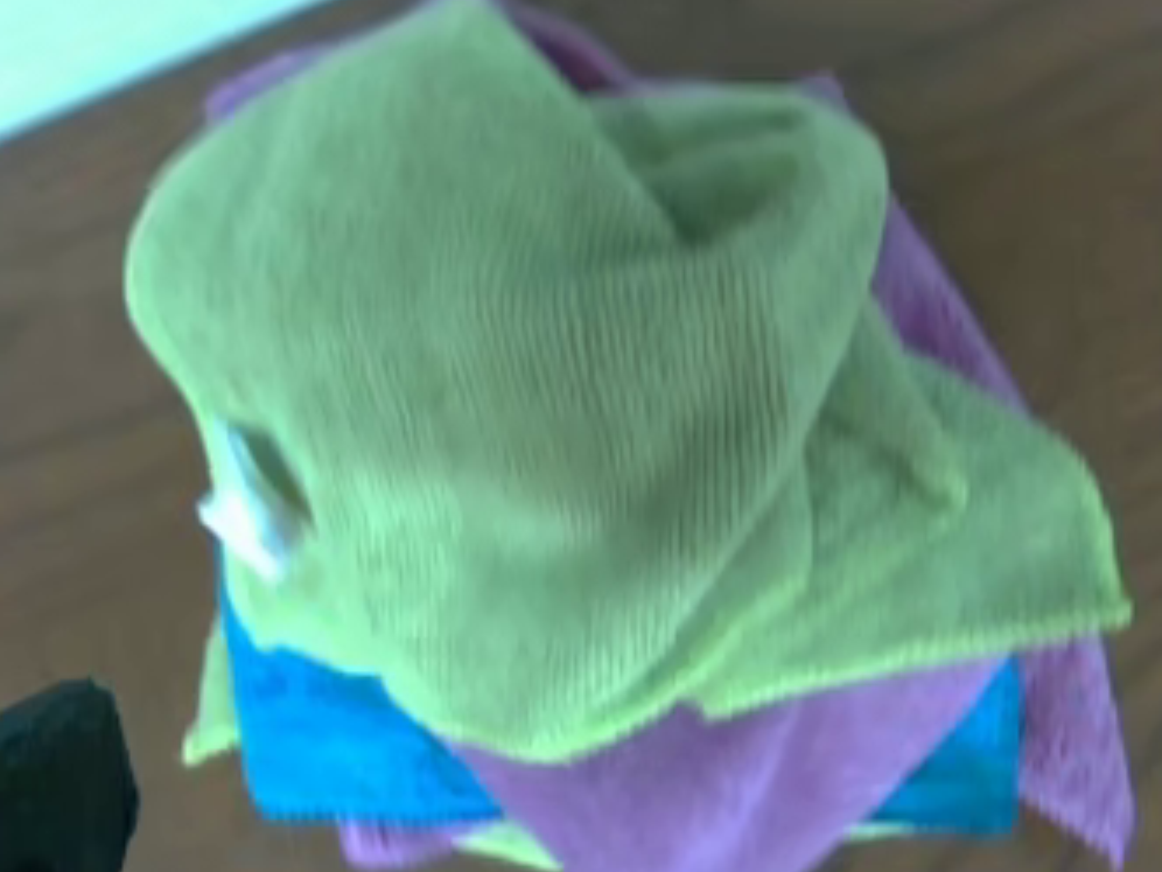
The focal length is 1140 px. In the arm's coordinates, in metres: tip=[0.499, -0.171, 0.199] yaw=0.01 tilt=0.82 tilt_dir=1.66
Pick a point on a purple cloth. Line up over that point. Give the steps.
Purple cloth: at (729, 793)
Going straight down, the gripper lands at: (732, 810)
Gap right in the image: about -0.001 m
Gap up in the image: about 0.003 m
Image right, in the arm's axes = (cos(yaw), sin(yaw)) = (cos(0.01), sin(0.01)) = (1.000, 0.010)
Image up, in the arm's axes = (-sin(yaw), cos(yaw)) = (-0.010, 1.000)
Move = gap right * image right + gap up * image up = -0.001 * (1.000, 0.010) + 0.003 * (-0.010, 1.000) = (-0.001, 0.003) m
Target = tip + move = (0.499, -0.171) + (-0.001, 0.003) = (0.498, -0.168) m
Length of the move = sqrt((-0.001)^2 + 0.003^2) = 0.003 m
Already lined up (within 0.02 m)? 0.003 < 0.02, so yes
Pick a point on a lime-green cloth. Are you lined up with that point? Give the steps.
Lime-green cloth: at (572, 372)
Going straight down, the gripper lands at: (732, 810)
Gap right in the image: about -0.023 m
Gap up in the image: about 0.067 m
Image right, in the arm's axes = (cos(yaw), sin(yaw)) = (cos(0.01), sin(0.01)) = (1.000, 0.010)
Image up, in the arm's axes = (-sin(yaw), cos(yaw)) = (-0.010, 1.000)
Move = gap right * image right + gap up * image up = -0.023 * (1.000, 0.010) + 0.067 * (-0.010, 1.000) = (-0.024, 0.067) m
Target = tip + move = (0.499, -0.171) + (-0.024, 0.067) = (0.475, -0.104) m
Length of the move = sqrt((-0.024)^2 + 0.067^2) = 0.071 m
Lined up (within 0.02 m)? 0.071 >= 0.02, so no
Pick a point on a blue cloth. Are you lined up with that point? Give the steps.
Blue cloth: at (334, 740)
Going straight down, the gripper lands at: (732, 810)
Gap right in the image: about -0.093 m
Gap up in the image: about 0.015 m
Image right, in the arm's axes = (cos(yaw), sin(yaw)) = (cos(0.01), sin(0.01)) = (1.000, 0.010)
Image up, in the arm's axes = (-sin(yaw), cos(yaw)) = (-0.010, 1.000)
Move = gap right * image right + gap up * image up = -0.093 * (1.000, 0.010) + 0.015 * (-0.010, 1.000) = (-0.093, 0.014) m
Target = tip + move = (0.499, -0.171) + (-0.093, 0.014) = (0.406, -0.157) m
Length of the move = sqrt((-0.093)^2 + 0.014^2) = 0.094 m
Lined up (within 0.02 m)? 0.094 >= 0.02, so no
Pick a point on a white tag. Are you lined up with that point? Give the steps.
White tag: at (246, 495)
Going straight down, the gripper lands at: (732, 810)
Gap right in the image: about -0.098 m
Gap up in the image: about 0.060 m
Image right, in the arm's axes = (cos(yaw), sin(yaw)) = (cos(0.01), sin(0.01)) = (1.000, 0.010)
Image up, in the arm's axes = (-sin(yaw), cos(yaw)) = (-0.010, 1.000)
Move = gap right * image right + gap up * image up = -0.098 * (1.000, 0.010) + 0.060 * (-0.010, 1.000) = (-0.099, 0.059) m
Target = tip + move = (0.499, -0.171) + (-0.099, 0.059) = (0.400, -0.112) m
Length of the move = sqrt((-0.099)^2 + 0.059^2) = 0.115 m
Lined up (within 0.02 m)? 0.115 >= 0.02, so no
